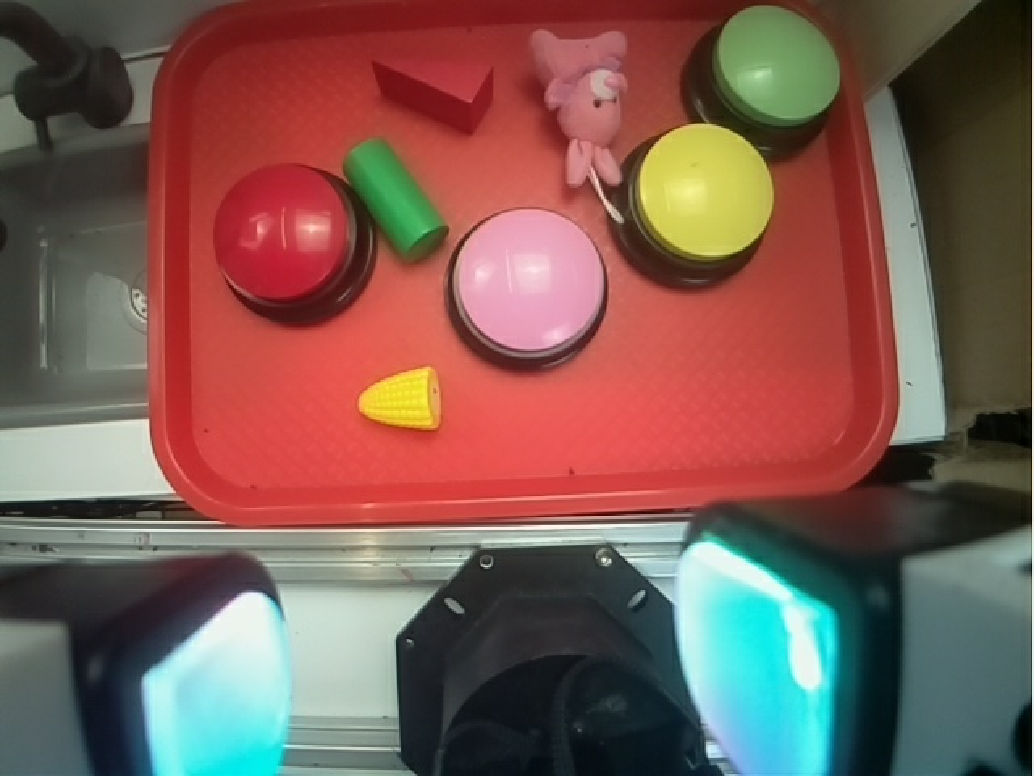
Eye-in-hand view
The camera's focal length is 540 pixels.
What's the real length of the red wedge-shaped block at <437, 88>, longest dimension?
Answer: Approximately 6.5cm.
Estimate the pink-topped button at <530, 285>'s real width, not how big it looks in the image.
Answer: Best guess: 8.3cm.
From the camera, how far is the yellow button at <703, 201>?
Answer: 26.5cm, roughly.
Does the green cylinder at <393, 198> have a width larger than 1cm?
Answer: Yes
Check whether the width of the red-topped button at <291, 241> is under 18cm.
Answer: Yes
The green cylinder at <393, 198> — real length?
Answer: 6.5cm end to end.
